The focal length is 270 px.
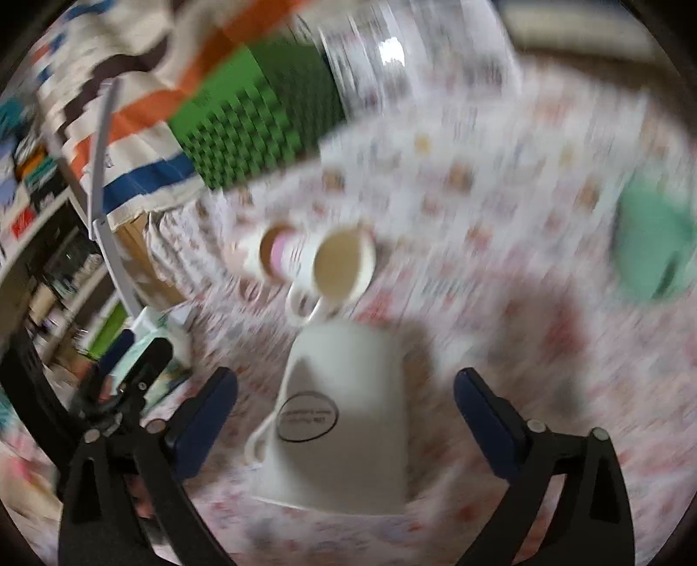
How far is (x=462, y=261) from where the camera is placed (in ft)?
0.844

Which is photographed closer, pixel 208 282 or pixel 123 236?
pixel 208 282

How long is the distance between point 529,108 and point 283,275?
30.2 centimetres

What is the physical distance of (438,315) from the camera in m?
0.223

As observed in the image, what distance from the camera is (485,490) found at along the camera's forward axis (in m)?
0.112

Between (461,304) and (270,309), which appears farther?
(270,309)

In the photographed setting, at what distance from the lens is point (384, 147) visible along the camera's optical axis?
216mm

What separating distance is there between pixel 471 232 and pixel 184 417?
0.278m

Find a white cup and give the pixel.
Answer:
(349, 409)

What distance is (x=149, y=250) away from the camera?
1.736 feet

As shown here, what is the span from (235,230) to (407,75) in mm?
299

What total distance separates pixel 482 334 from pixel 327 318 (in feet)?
0.487

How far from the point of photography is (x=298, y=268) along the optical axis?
0.247m

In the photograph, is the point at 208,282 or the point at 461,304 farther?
the point at 208,282

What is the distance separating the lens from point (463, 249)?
0.268 meters

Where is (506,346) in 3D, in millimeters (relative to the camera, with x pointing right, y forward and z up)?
(122, 176, -40)

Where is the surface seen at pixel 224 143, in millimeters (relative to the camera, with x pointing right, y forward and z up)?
(-136, 242, 167)

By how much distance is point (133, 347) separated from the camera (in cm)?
26.8
